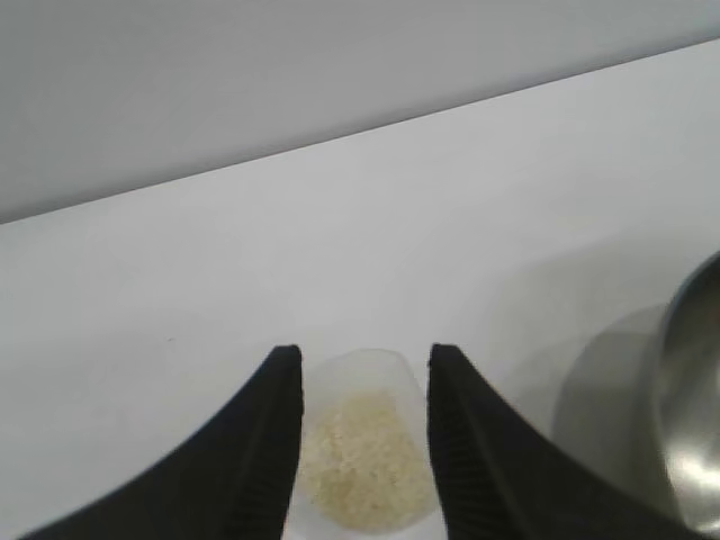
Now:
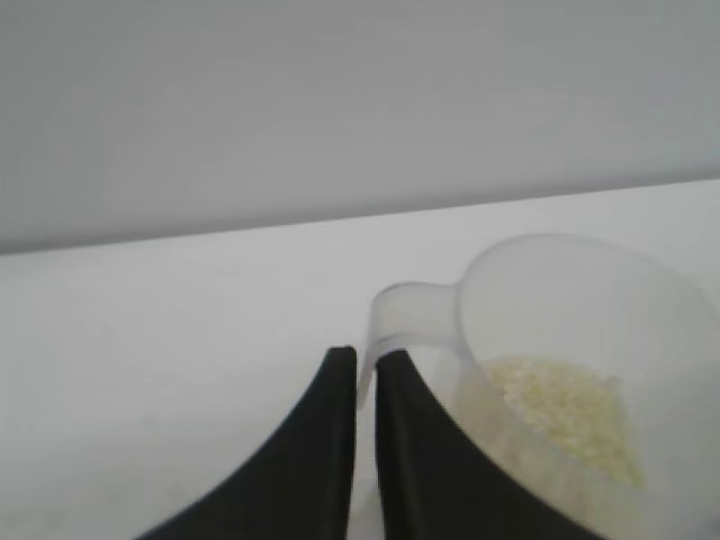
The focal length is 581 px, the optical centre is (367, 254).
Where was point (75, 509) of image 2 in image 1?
[112, 442]
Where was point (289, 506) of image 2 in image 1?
on the gripper
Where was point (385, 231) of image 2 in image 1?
[299, 190]
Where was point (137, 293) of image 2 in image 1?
[115, 276]
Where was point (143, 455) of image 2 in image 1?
[146, 403]
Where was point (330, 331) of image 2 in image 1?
[261, 292]
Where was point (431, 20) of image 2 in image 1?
[315, 24]
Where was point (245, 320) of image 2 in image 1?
[198, 290]
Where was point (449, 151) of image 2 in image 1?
[347, 115]
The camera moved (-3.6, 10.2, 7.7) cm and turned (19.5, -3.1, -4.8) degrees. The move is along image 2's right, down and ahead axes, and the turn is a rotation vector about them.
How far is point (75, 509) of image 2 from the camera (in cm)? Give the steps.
Same point in image 1: (112, 442)
Lens distortion: small
With the camera's turn undone = (112, 442) rotated by (-19.5, 3.1, 4.8) degrees = (79, 663)
Disparity in y = 663 - 509 = 154 px
Pixels from centre = 663 - 254 = 409 px
Depth = (focal length × move down - pixels from centre × move ahead) / disparity = (581 × 10.2 - 409 × 7.7) / 154 = (5926.2 - 3149.3) / 154 = 2776.9 / 154 = 18.0 cm
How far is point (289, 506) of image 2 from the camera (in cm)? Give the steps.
Same point in image 1: it moves with the camera, so can't triangulate
Depth ≈ 6.6 cm
